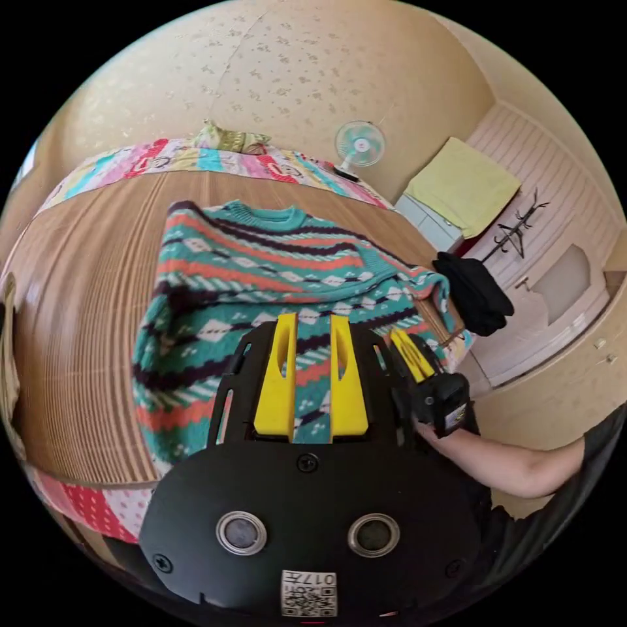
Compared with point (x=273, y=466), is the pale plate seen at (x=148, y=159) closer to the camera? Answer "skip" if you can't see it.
skip
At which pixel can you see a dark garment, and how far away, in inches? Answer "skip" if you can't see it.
(x=473, y=294), 26.1 in
